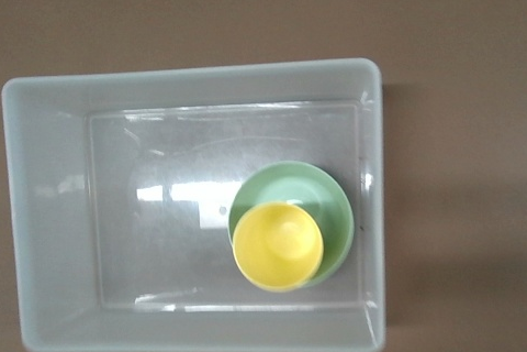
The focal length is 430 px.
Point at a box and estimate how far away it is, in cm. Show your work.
Location: (48, 231)
Opposite edges: (12, 227), (384, 205)
Apparent span = √((384 − 12)² + (227 − 205)²) = 373 px
Actual span ≈ 32.2 cm
Distance from the camera = focal length × actual span ÷ apparent span = 430 × 32.2 ÷ 373 = 37.1 cm
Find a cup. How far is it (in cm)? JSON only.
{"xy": [278, 245], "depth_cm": 38.8}
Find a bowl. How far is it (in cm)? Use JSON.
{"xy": [332, 204], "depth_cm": 41.2}
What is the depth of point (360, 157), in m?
0.437
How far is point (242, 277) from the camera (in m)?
0.458
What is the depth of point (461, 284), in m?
0.440
